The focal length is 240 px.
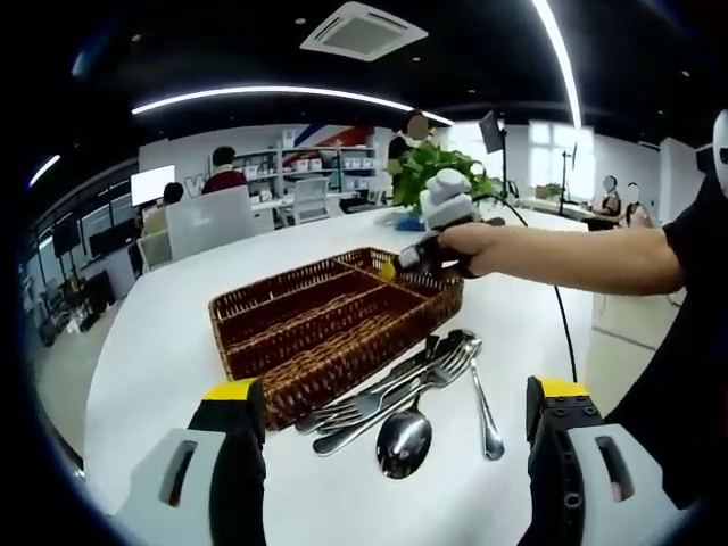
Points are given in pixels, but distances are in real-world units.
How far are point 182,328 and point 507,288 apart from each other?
63.8 centimetres

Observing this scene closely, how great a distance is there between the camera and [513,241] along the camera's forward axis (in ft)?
0.810

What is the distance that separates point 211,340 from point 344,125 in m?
5.215

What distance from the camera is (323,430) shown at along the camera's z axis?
18.7cm

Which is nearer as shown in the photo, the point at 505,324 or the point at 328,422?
the point at 328,422

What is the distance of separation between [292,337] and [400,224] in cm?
69.9

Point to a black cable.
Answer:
(567, 330)

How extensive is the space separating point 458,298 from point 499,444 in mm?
235

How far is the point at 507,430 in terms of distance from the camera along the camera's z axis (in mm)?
171

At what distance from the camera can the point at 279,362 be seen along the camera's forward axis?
263 mm

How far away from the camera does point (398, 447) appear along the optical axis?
0.165m

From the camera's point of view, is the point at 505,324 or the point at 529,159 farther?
the point at 529,159

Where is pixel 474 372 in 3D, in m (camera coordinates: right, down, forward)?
(0.107, 0.108, 0.248)

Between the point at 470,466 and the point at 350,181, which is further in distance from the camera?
the point at 350,181

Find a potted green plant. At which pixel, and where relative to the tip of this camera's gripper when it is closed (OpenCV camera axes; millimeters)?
[419, 166], offset (121, -409, 580)

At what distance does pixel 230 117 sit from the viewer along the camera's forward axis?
2.850 metres

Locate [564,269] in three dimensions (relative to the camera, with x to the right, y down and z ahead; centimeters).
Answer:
(20.5, -1.1, 21.4)

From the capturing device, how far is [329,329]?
0.308 metres

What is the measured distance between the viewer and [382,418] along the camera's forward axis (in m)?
0.202

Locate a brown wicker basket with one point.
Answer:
[330, 364]
